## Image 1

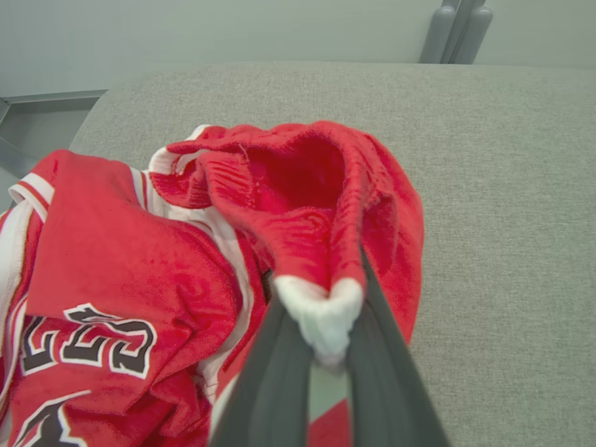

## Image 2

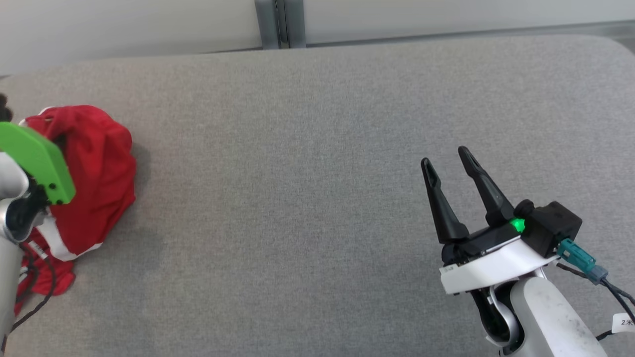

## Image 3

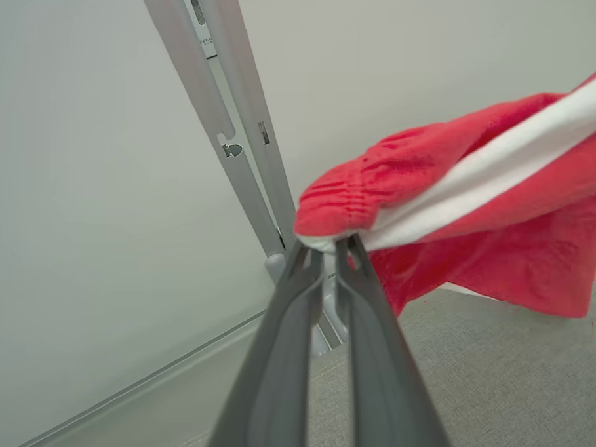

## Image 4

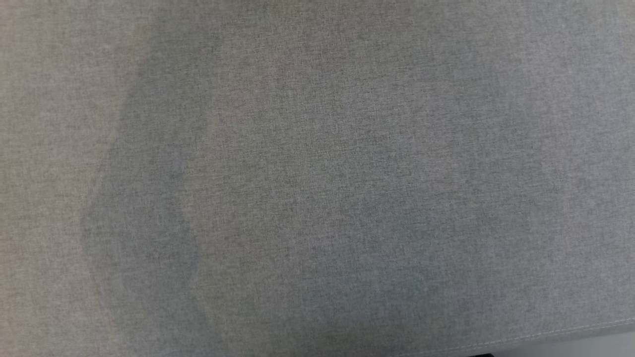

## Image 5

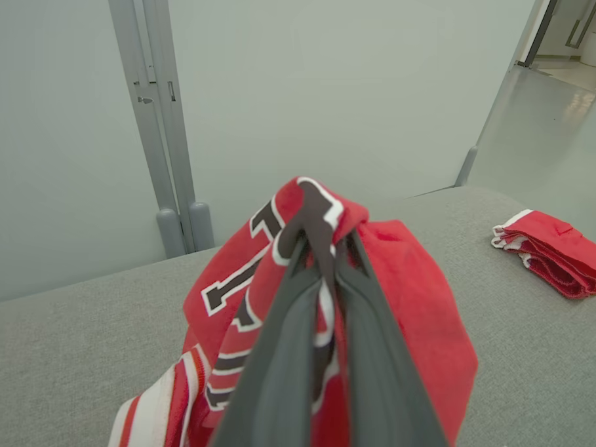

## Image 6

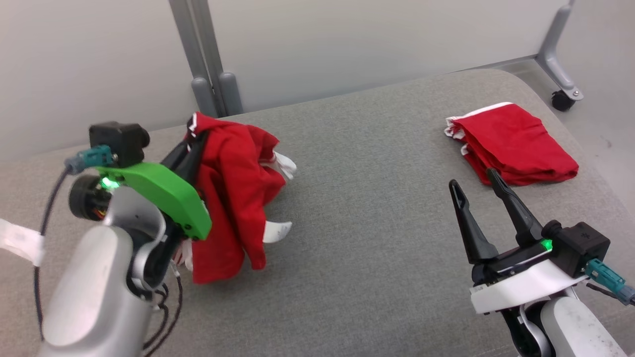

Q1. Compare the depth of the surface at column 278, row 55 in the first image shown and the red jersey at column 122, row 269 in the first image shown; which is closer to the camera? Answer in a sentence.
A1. The red jersey at column 122, row 269 in the first image shown is the nearer one.

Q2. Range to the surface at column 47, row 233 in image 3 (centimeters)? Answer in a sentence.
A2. It's about 39.2 cm away.

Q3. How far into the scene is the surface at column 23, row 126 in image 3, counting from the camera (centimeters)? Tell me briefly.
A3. 30.7 cm from the camera.

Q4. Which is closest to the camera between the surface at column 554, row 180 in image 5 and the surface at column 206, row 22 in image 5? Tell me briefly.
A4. Looks like the surface at column 206, row 22 in image 5.

